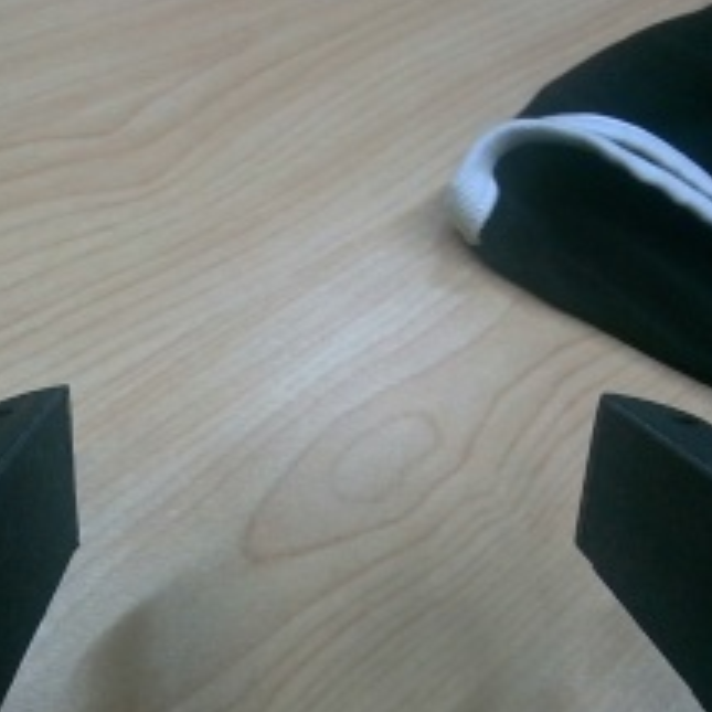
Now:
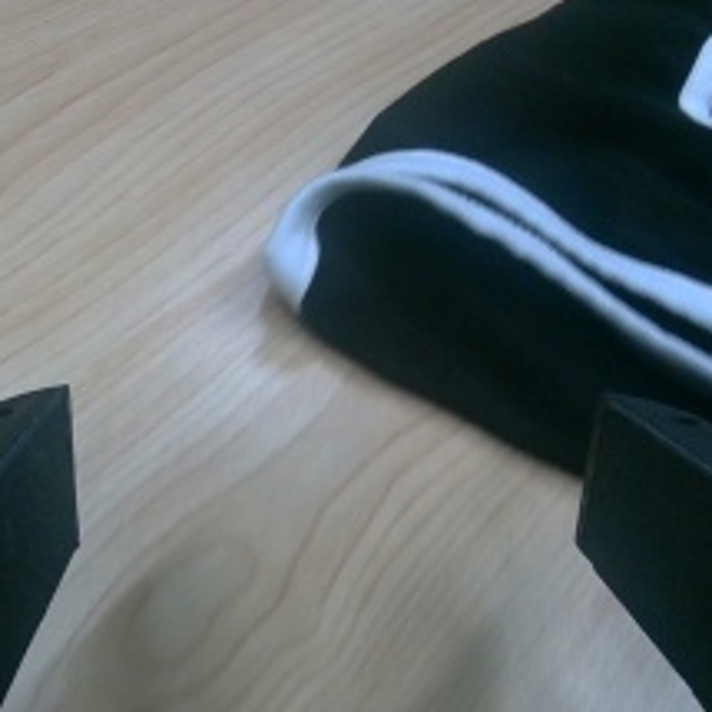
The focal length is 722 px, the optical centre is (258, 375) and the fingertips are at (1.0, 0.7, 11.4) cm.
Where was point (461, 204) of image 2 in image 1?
[626, 156]
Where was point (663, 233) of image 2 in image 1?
out of view
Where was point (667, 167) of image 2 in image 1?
out of view
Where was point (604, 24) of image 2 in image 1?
out of view
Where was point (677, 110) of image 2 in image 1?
out of view
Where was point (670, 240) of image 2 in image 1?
out of view
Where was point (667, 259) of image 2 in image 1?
out of view
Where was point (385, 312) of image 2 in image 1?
[553, 247]
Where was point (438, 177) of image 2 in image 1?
[605, 134]
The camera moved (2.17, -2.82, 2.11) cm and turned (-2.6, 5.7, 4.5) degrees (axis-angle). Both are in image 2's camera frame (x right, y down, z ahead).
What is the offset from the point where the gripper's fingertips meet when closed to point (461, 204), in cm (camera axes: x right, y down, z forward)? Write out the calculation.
Same point in image 1: (626, 156)
Lens distortion: small
Without the rotation = (626, 156) rotated by (2.6, -5.7, -4.5) degrees = (526, 105)
Disparity in y = 105 - 204 = -99 px
Pixels from centre = 105 - 375 = -270 px
Depth = (focal length * move down - pixels from centre * move ahead) / disparity = (722 * (-2.82) - (-270) * 2.11) / (-99) = (-2036.04 - (-569.7)) / (-99) = -1466.34 / (-99) = 14.8 cm
Right of the camera = (x - centre x) * depth / focal length = (461 - 258) * 14.8 / 722 = 4.2 cm
Down from the camera = (y - centre y) * depth / focal length = (204 - 375) * 14.8 / 722 = -3.5 cm
Offset = (right, down, depth) - fingertips = (4.2, -3.5, 14.8) - (1.0, 0.7, 11.4) = (3.2, -4.2, 3.4) cm
Between the fingers? no
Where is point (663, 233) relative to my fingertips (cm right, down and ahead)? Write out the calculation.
Same point in image 1: out of view, so can't triangulate
Depth: about 15.9 cm
Right of the camera = (x - centre x) * depth / focal length = (663 - 258) * 15.9 / 722 = 8.9 cm
Down from the camera = (y - centre y) * depth / focal length = (233 - 375) * 15.9 / 722 = -3.1 cm
Offset = (right, down, depth) - fingertips = (8.9, -3.1, 15.9) - (1.0, 0.7, 11.4) = (7.9, -3.8, 4.5) cm
Between the fingers? no
